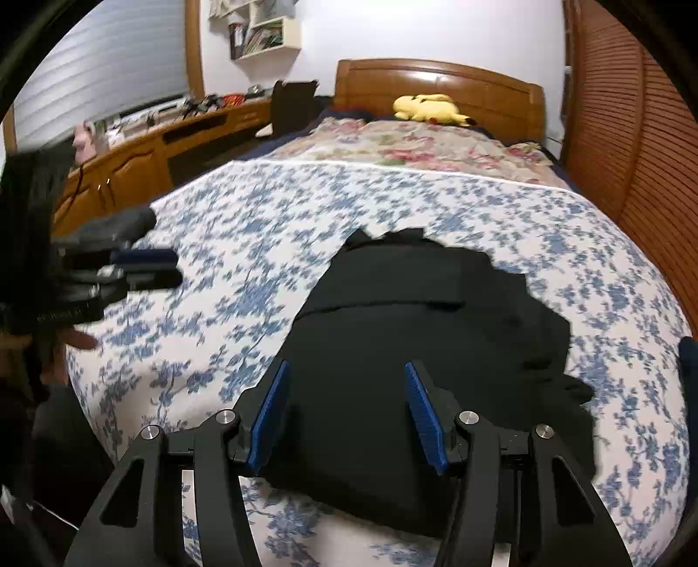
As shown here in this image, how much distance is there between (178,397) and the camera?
0.256 meters

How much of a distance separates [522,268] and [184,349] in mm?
525

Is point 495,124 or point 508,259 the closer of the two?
point 508,259

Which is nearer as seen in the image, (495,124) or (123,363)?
(123,363)

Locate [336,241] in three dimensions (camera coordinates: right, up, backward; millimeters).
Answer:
(-17, 112, -481)

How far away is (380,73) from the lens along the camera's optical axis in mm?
1271

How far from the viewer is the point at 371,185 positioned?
686mm

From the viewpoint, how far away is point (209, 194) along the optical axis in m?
0.695

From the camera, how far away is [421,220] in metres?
0.533

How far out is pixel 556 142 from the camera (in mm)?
1108

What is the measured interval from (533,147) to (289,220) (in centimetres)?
146.2

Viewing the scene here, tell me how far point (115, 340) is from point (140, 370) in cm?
8.9

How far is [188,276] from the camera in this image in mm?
418

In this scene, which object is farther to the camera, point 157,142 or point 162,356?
point 157,142

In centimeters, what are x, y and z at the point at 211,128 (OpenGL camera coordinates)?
(-76.0, 100.3, -121.3)

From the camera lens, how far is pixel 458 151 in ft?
3.382

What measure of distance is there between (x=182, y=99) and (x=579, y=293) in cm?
210.7

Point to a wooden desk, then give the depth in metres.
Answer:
[144,148], 0.873 metres
